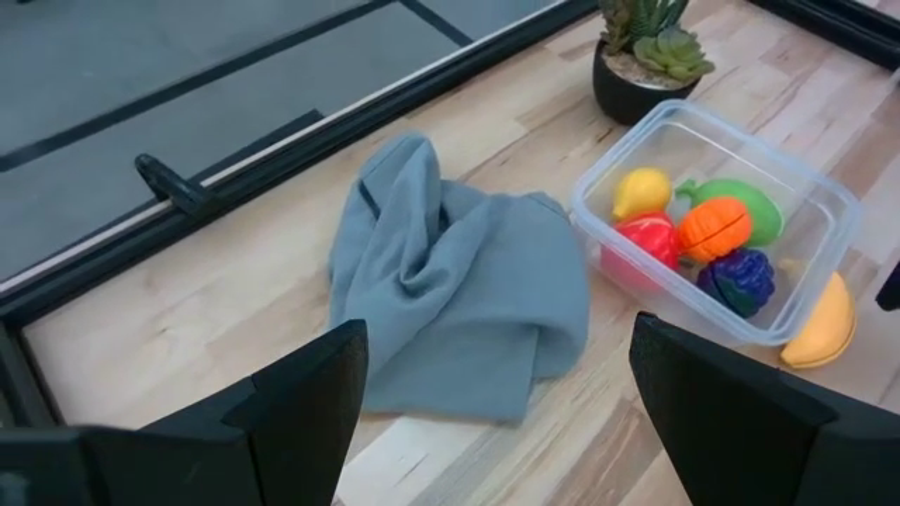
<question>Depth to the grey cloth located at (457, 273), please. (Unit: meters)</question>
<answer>0.285 meters</answer>
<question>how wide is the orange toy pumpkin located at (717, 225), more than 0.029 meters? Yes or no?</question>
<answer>yes</answer>
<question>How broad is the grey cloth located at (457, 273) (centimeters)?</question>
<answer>18.3 centimeters</answer>
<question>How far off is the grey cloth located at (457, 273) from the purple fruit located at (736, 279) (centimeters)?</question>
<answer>20.2 centimeters</answer>
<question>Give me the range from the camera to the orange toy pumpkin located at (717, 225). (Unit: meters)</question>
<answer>0.329 meters</answer>
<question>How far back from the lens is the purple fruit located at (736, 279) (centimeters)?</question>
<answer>32.2 centimeters</answer>
